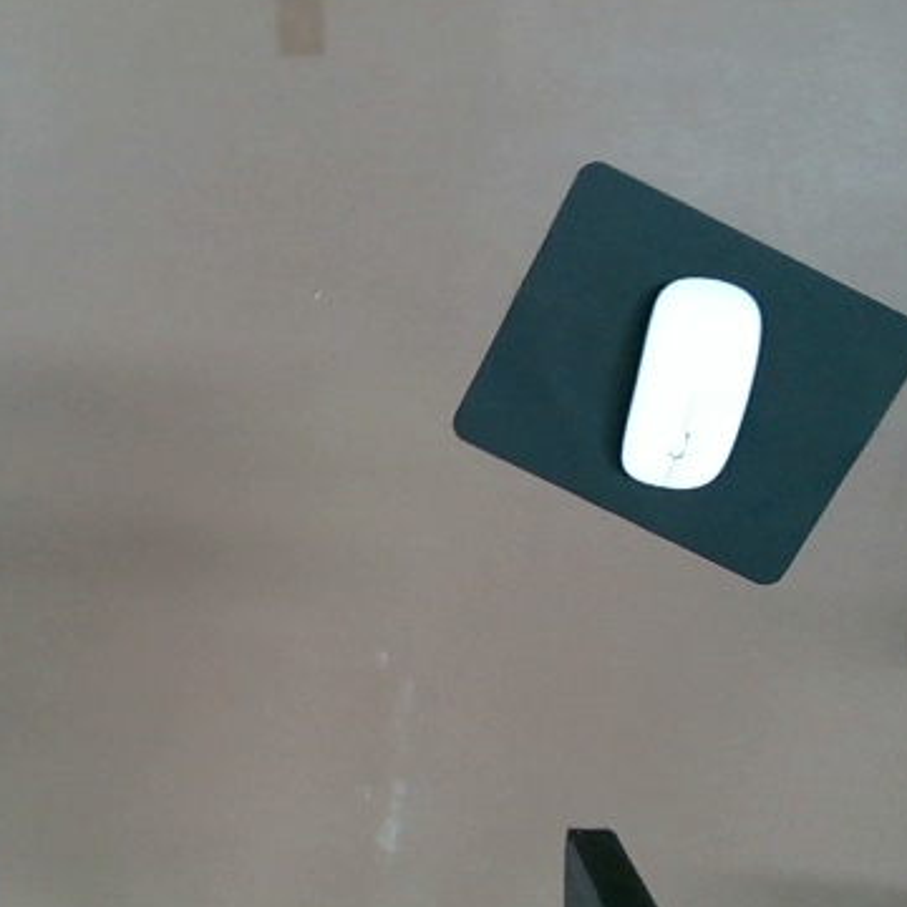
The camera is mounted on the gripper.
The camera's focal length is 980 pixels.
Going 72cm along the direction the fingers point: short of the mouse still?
no
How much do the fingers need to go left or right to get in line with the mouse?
19.9cm to the right
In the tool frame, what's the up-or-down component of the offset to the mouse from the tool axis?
10.4cm up
